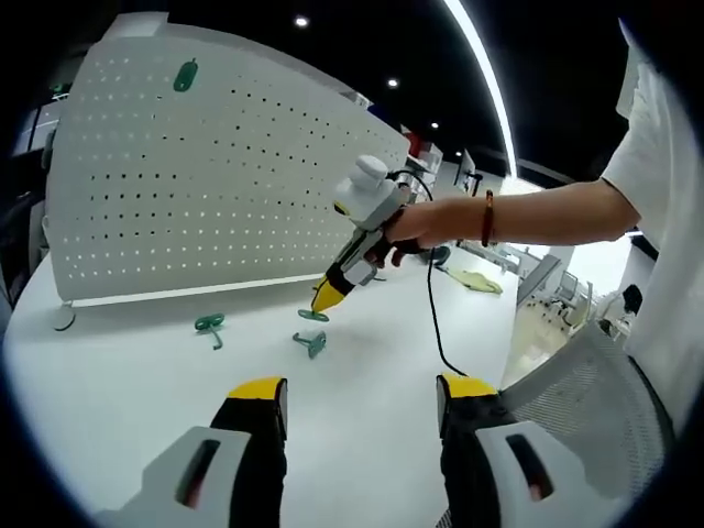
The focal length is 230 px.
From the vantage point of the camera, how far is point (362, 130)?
0.409m

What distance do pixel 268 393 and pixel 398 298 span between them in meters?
0.460

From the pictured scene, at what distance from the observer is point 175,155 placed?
202 millimetres

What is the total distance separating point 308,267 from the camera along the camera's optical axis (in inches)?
18.64

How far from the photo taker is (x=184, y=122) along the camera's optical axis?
0.616 feet

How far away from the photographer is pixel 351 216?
0.267m

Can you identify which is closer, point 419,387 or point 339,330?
point 419,387

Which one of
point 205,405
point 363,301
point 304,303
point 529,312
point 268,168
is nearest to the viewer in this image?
point 205,405

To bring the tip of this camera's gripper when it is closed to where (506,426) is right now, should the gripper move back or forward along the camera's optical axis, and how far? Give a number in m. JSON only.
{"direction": "back", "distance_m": 0.071}

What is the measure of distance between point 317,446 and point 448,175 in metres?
5.705

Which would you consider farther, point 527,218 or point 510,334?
point 510,334

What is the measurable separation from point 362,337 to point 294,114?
0.367 meters

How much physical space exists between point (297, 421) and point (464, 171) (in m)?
2.230

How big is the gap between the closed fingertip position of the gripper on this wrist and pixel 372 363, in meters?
0.187

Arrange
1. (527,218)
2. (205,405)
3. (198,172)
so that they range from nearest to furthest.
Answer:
(205,405)
(527,218)
(198,172)

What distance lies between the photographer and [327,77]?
7.886ft

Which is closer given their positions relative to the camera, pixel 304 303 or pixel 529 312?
pixel 304 303

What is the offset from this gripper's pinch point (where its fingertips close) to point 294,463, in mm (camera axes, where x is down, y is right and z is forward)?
(110, -50, 12)

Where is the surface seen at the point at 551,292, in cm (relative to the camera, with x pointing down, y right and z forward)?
(47.2, 404.6, 361.0)

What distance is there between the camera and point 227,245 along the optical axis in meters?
0.322

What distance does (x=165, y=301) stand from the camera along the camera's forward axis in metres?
0.254

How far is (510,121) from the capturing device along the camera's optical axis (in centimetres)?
259.4

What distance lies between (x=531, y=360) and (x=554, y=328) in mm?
1957

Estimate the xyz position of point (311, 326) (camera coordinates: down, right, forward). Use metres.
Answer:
(0.085, -0.070, 0.336)

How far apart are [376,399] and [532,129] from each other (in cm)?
429.2

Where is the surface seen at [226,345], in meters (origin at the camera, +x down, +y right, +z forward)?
(0.092, -0.160, 0.238)

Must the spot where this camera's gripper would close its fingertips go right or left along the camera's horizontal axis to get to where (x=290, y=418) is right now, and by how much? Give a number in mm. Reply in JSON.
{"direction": "left", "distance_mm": 61}
